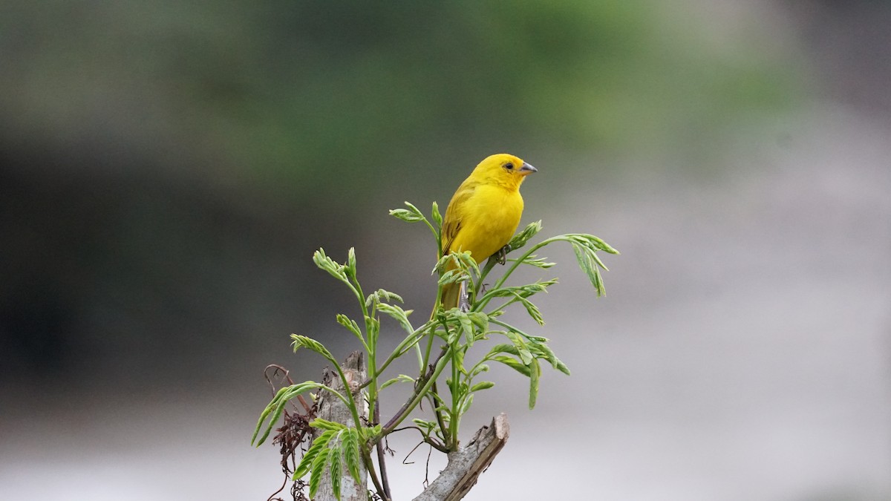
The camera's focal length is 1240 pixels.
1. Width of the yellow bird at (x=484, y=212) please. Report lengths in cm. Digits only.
5.1
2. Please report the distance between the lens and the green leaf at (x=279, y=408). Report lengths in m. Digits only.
0.757
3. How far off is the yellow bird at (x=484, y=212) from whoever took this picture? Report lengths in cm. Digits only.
87.0
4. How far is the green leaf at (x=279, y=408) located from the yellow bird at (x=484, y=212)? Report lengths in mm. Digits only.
210
